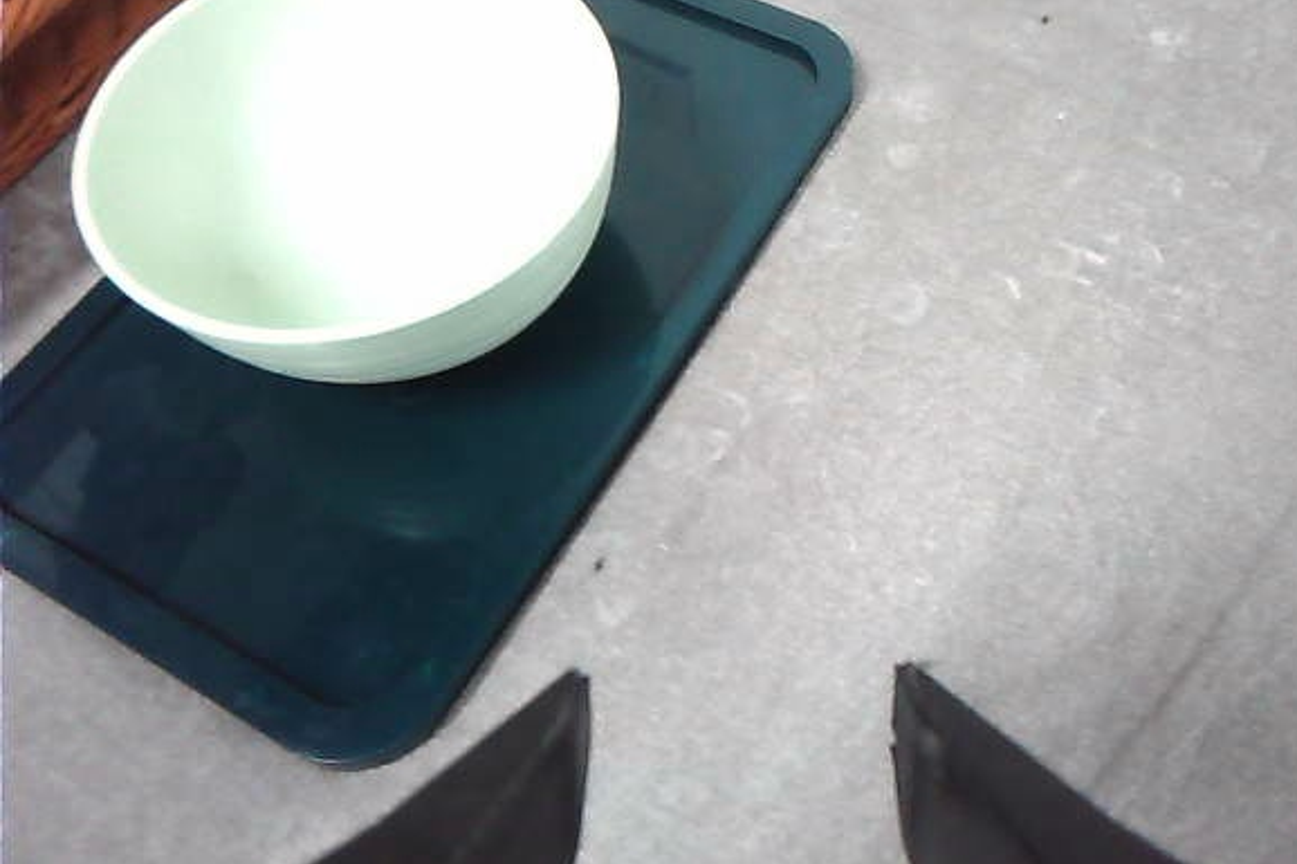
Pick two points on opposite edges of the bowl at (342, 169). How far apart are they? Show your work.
Actual size ≈ 12.8 cm
Opposite edges: (81, 128), (608, 180)
Size in pixels = √((608 - 81)² + (180 - 128)²) = 530 px
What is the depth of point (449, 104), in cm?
30.1
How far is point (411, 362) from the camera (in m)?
0.24
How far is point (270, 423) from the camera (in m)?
0.28
